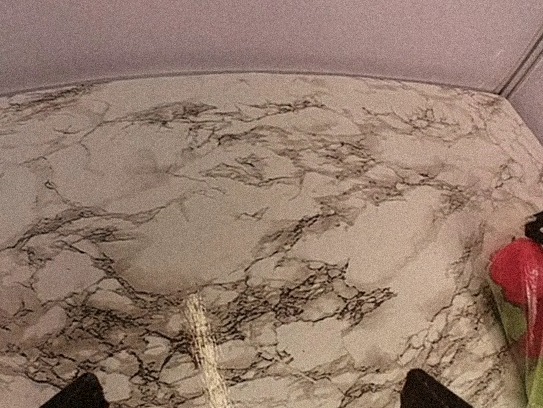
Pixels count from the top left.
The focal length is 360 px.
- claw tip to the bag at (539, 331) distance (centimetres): 32.9
